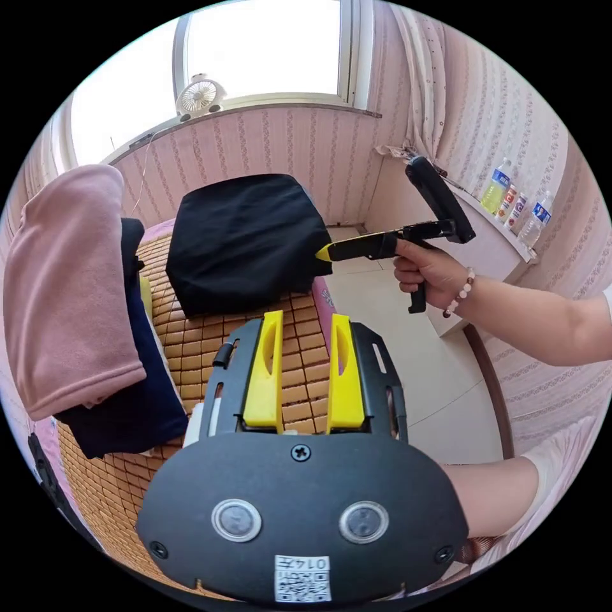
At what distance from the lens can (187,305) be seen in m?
0.262
